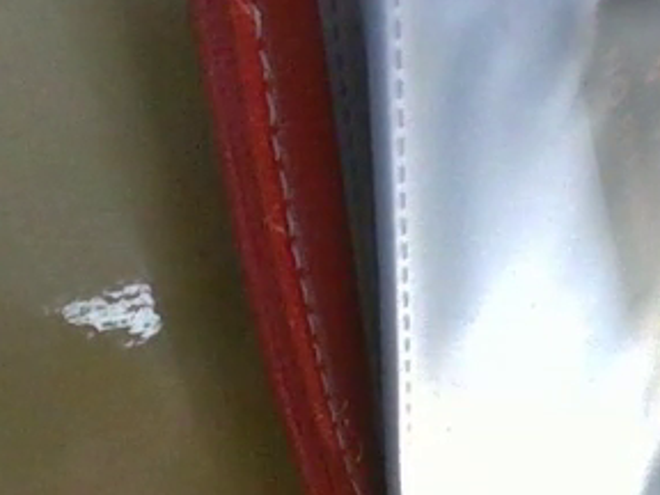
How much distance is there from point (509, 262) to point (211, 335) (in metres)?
0.03

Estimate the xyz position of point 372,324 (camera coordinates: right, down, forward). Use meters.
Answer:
(0.004, 0.006, 0.075)

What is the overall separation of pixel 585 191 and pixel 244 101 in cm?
3.4

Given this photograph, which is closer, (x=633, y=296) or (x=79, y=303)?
(x=79, y=303)

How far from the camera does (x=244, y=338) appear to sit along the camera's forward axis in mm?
79

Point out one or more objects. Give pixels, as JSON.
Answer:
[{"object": "clear sleeve", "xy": [558, 207]}]

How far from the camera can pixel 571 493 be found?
9.6cm

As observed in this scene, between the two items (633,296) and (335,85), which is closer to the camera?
(335,85)

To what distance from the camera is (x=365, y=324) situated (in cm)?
7.5

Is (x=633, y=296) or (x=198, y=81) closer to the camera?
(x=198, y=81)

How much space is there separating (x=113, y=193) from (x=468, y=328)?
0.03m

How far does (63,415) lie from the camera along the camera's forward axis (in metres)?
0.07

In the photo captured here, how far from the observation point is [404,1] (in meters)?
0.06

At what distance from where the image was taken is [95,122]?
6.6cm

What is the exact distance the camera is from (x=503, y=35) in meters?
0.07

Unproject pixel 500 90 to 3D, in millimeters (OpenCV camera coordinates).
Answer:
(13, -12, 70)

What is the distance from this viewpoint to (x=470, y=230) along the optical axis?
0.240 ft
